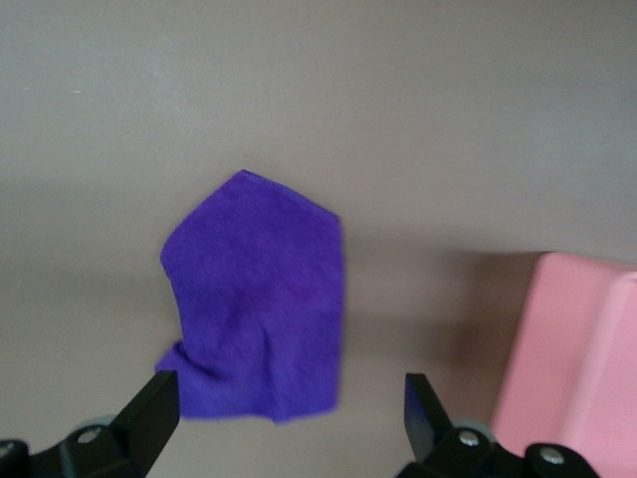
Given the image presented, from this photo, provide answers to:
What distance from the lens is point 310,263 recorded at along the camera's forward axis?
1.093 feet

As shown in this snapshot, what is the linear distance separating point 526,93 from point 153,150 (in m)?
0.31

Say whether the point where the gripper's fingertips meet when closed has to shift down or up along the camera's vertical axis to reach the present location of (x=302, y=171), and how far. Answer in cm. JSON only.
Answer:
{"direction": "up", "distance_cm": 11.8}

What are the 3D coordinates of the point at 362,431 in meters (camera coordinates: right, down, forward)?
(0.041, 0.187, 0.375)

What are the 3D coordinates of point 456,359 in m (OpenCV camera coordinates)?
(0.127, 0.112, 0.359)

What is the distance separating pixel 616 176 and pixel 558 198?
0.05m

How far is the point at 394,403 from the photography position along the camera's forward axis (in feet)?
1.21

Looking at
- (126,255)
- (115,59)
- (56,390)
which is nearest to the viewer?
(115,59)

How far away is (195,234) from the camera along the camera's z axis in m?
0.33

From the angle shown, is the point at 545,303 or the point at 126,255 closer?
the point at 545,303

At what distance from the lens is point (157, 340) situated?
357mm

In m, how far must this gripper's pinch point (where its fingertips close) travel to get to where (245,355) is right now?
0.18

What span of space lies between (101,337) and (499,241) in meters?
0.37

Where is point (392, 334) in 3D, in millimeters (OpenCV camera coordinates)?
(66, 86, 354)

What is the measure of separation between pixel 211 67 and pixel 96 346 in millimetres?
272

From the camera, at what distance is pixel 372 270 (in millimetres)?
342

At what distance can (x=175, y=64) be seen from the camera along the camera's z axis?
307mm

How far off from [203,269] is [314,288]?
96 millimetres

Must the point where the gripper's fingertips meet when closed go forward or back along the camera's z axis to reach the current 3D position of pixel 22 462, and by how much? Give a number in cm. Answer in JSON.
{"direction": "back", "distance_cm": 6.5}

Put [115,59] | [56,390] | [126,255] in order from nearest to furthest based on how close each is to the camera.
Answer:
[115,59], [126,255], [56,390]

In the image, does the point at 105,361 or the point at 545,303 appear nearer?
the point at 545,303

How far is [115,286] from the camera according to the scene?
1.133 feet

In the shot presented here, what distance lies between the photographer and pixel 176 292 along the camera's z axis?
1.091 feet

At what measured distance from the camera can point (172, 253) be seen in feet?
1.08

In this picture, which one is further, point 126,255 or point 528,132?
point 126,255

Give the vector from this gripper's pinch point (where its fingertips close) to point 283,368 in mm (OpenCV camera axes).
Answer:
(-23, 54, 177)

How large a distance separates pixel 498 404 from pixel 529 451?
0.31 m
